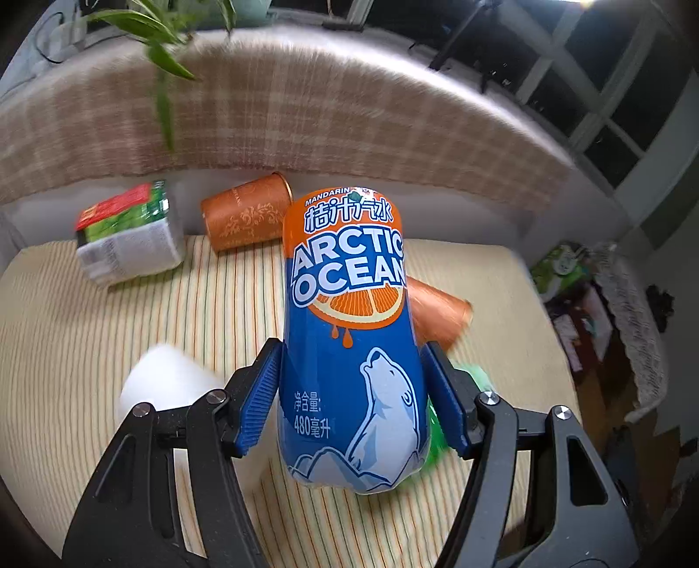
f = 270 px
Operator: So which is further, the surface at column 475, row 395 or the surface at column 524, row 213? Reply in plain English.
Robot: In terms of distance to the camera, between the surface at column 475, row 395 and the surface at column 524, row 213 the larger belongs to the surface at column 524, row 213.
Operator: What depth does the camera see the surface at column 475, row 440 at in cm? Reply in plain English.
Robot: The camera is separated from the surface at column 475, row 440 by 6.0 centimeters.
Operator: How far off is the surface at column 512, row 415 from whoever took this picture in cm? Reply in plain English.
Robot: From the lens, the surface at column 512, row 415 is about 6.2 centimeters away.
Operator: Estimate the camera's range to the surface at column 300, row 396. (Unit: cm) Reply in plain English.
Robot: The camera is separated from the surface at column 300, row 396 by 8.8 centimeters.
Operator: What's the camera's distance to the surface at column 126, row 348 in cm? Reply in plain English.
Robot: In this image, the depth of the surface at column 126, row 348 is roughly 16.7 centimeters.
